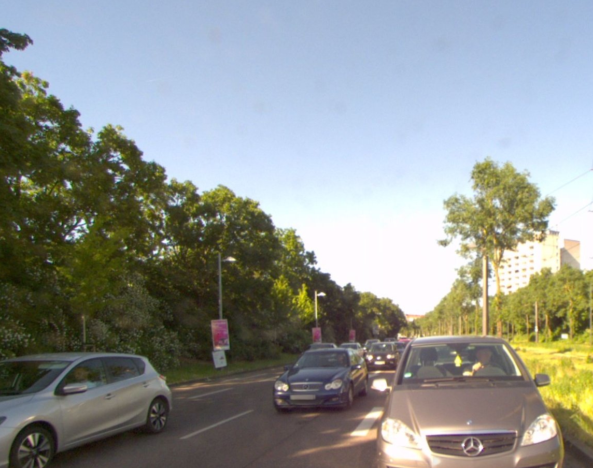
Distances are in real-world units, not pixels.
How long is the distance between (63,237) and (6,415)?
18.5 meters

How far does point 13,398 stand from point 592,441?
772 cm

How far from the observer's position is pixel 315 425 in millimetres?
9048

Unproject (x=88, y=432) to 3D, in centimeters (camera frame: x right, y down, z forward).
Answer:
(-288, 286, 722)

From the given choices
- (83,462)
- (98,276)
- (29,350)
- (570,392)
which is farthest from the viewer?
(98,276)

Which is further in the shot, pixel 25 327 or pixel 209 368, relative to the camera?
pixel 209 368

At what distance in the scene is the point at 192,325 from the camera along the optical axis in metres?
30.7

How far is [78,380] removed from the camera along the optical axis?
794 centimetres

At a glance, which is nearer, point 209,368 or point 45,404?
point 45,404

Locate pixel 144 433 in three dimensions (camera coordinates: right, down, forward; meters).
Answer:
(-2.56, 3.46, 8.52)

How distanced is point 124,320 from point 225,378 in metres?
5.58

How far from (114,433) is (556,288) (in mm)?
48478

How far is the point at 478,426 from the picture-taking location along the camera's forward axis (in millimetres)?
3716

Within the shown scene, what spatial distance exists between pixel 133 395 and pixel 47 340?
15810 mm

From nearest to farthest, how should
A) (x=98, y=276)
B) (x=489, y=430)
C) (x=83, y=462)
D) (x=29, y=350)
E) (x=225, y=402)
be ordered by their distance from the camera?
(x=489, y=430), (x=83, y=462), (x=225, y=402), (x=29, y=350), (x=98, y=276)

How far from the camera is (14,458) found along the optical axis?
20.0ft

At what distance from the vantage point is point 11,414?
6.43 meters

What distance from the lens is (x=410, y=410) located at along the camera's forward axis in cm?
430

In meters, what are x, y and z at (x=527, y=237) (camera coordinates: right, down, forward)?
(8.27, -0.07, 15.88)

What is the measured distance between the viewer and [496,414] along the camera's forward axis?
3.91 metres

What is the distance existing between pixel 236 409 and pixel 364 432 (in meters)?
5.06

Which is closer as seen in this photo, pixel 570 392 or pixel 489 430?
pixel 489 430

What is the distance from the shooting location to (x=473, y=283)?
94.7 ft
